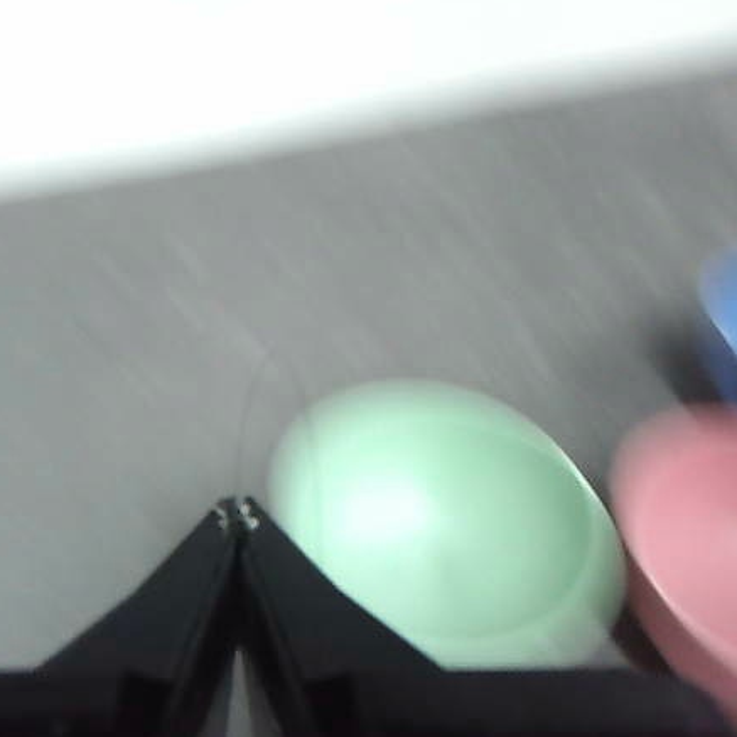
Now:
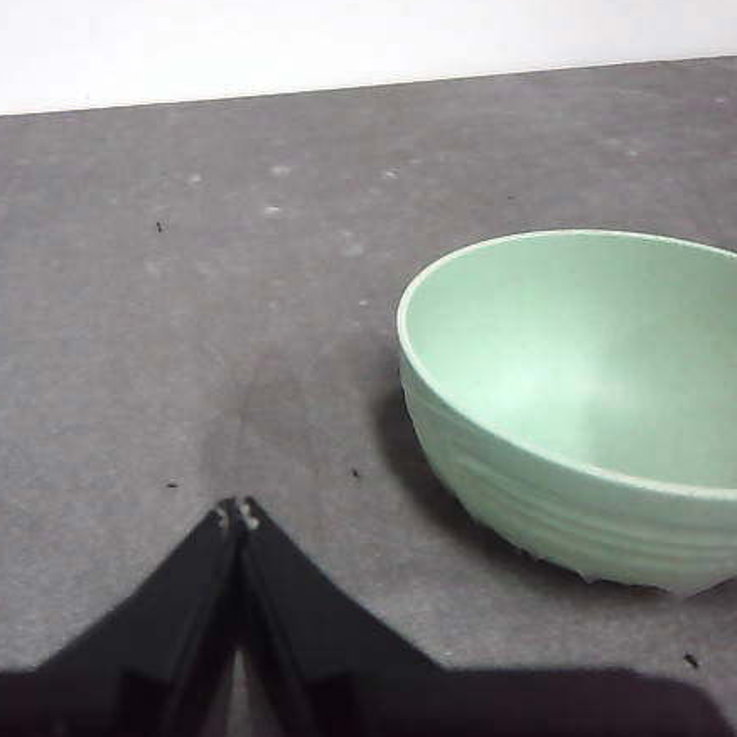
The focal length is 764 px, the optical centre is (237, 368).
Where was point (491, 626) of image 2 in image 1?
hidden
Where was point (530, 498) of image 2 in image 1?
hidden
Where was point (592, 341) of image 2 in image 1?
[422, 470]
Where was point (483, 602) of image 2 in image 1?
hidden
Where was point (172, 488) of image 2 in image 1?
hidden
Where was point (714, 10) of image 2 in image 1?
[561, 60]
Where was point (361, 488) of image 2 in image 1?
hidden
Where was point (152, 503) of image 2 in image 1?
hidden
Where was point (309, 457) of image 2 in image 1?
hidden
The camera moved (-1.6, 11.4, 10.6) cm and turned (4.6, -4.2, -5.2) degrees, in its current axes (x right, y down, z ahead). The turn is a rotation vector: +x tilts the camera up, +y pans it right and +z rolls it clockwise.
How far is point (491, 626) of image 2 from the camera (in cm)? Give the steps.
Same point in image 1: hidden, so can't triangulate
Depth ~ 24.6 cm
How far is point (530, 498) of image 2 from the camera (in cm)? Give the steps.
Same point in image 1: hidden, so can't triangulate
Depth ~ 21.7 cm
